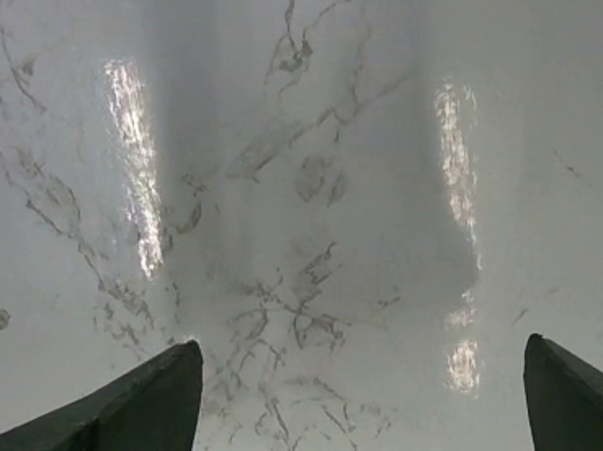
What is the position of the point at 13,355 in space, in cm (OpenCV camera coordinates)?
(-7.6, 3.5, 17.4)

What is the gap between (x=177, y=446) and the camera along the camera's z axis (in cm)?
12.9

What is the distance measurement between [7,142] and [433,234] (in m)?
0.11

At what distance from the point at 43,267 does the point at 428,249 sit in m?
0.10

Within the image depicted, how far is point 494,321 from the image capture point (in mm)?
173

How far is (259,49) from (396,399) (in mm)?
101

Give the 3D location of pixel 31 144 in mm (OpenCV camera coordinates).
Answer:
(-63, -19, 160)

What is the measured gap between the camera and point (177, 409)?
130 mm

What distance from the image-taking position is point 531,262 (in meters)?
0.17

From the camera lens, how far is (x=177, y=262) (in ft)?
0.55

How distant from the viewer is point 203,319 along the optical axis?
0.565 ft

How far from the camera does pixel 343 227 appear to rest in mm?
166

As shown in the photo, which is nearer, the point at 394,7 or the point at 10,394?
the point at 394,7

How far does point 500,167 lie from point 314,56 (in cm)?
5.4

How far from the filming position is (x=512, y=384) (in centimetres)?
17.9

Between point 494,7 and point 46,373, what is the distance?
14.8 cm

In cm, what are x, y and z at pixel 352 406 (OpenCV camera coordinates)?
(1.5, 5.2, 18.0)

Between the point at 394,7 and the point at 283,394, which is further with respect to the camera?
the point at 283,394

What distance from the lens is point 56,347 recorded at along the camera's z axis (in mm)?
174

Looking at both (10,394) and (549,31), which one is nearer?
(549,31)
